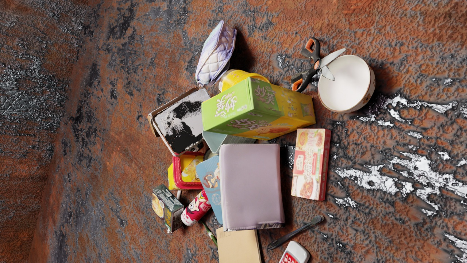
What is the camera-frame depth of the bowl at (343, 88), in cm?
66.7
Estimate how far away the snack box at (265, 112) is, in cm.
74.5
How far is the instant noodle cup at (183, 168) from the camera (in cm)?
102.8
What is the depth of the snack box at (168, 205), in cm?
105.5
